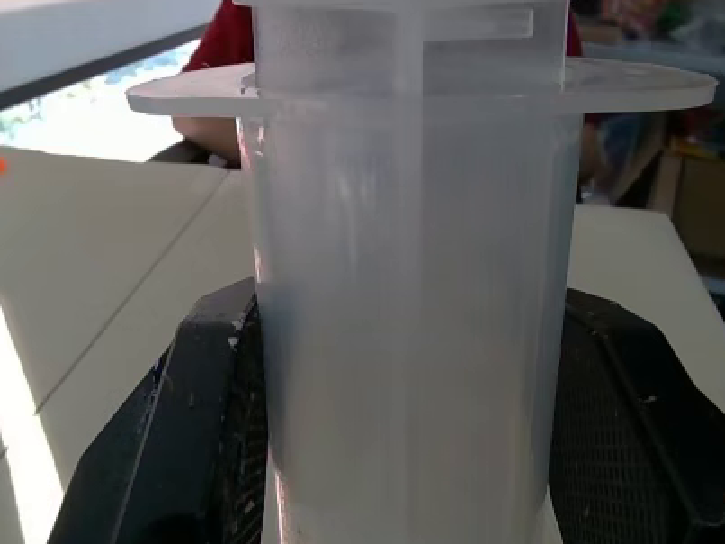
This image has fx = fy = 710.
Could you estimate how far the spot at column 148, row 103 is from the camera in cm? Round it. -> 8 centimetres
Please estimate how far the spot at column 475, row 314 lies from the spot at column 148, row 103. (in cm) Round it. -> 4 centimetres
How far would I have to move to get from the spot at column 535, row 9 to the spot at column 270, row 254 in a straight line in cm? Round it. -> 4 centimetres
